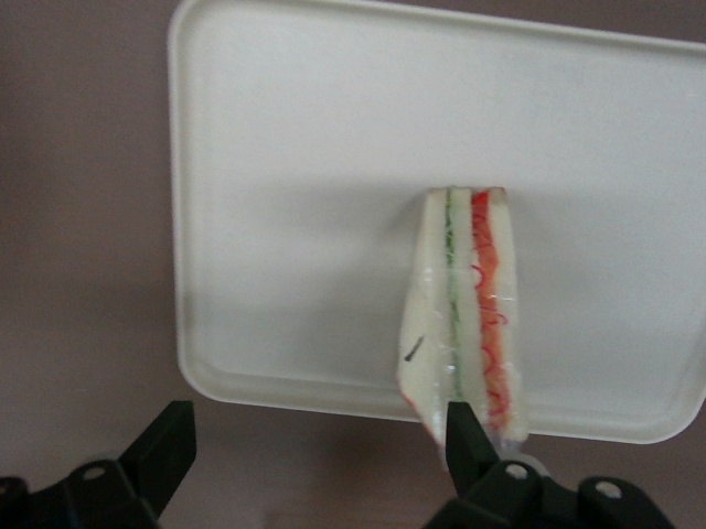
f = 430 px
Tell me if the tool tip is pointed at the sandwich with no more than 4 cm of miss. No
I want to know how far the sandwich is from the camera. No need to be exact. 23 cm
